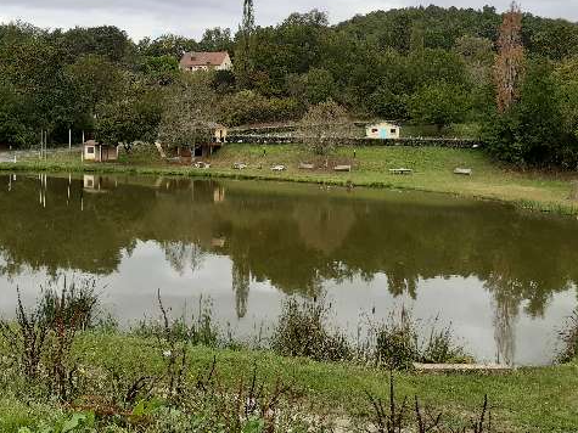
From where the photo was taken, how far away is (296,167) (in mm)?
46504

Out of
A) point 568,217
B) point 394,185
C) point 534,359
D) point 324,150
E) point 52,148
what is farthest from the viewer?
point 52,148

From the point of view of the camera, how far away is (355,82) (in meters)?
63.0

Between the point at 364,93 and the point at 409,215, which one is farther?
the point at 364,93

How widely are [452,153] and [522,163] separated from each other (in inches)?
199

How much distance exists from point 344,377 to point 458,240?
1629 cm

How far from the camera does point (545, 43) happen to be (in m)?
72.1

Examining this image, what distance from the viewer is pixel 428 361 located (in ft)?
39.7

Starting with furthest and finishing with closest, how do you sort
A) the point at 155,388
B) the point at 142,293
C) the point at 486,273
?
the point at 486,273 > the point at 142,293 > the point at 155,388

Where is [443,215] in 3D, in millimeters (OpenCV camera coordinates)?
(7184, -33, 30664)

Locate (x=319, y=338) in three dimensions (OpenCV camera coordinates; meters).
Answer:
(0.57, 2.29, 12.41)

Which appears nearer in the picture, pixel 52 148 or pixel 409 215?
pixel 409 215

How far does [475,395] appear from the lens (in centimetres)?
995

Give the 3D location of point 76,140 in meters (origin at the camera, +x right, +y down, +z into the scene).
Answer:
(-18.94, -6.77, 58.38)

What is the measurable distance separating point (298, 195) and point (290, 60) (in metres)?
35.2

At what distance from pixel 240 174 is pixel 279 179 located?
109 inches

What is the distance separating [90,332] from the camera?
1245 cm

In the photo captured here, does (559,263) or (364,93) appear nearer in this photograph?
(559,263)

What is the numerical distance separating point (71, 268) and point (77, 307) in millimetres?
6492

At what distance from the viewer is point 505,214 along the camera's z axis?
30911 millimetres

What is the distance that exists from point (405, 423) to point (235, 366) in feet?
10.8

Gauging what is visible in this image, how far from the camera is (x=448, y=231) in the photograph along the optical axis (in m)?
27.1

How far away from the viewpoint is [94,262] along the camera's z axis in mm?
20505
